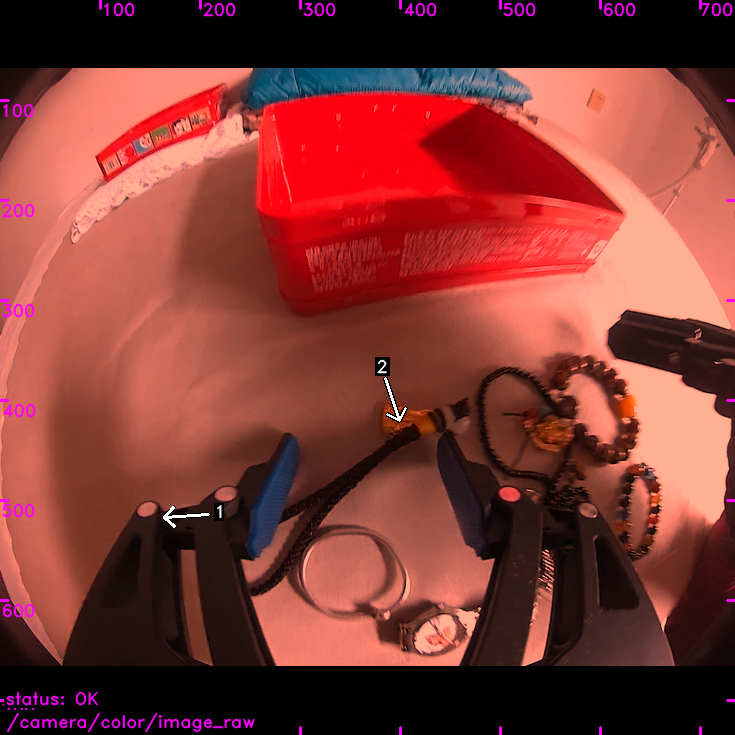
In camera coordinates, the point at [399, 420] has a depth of 12.6 cm.
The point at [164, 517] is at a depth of 6.0 cm.
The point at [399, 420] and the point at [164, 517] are 10.3 cm apart.
